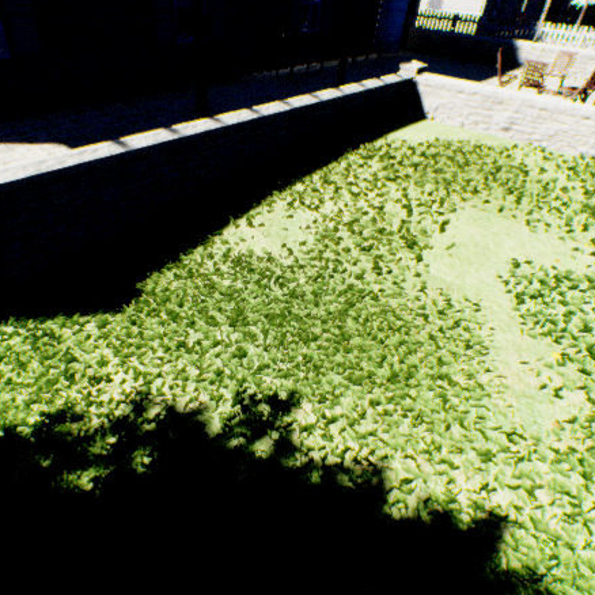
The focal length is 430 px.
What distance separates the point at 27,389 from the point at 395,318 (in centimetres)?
386

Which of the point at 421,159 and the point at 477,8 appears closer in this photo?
the point at 421,159

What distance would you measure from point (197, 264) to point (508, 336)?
3.69m

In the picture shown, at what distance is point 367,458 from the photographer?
3.69 meters

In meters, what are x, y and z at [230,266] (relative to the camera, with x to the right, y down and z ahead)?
(-0.86, -0.38, 5.39)

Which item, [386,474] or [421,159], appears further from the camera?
[421,159]

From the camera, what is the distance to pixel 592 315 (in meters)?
5.14

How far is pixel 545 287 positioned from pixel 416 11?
1818 centimetres

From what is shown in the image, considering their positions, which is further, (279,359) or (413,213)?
(413,213)

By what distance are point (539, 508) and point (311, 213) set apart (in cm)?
449

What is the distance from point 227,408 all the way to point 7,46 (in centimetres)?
833

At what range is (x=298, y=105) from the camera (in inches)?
292

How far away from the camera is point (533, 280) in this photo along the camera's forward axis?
559 cm

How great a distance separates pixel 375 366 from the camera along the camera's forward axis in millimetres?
4389

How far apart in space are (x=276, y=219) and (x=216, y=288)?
1.72 metres

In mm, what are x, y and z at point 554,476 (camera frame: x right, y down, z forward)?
(2051, 1437, 3655)

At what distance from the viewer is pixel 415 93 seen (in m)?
10.5

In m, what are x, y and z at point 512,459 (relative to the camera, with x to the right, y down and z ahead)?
(1.77, 1.35, 3.76)

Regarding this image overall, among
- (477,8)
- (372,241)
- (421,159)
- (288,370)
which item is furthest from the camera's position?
(477,8)

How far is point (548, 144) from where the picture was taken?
9.39 meters

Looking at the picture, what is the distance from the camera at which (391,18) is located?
17247 mm

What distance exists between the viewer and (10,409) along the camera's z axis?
384 centimetres

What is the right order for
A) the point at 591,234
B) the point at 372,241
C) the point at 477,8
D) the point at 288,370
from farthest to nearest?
the point at 477,8 → the point at 591,234 → the point at 372,241 → the point at 288,370
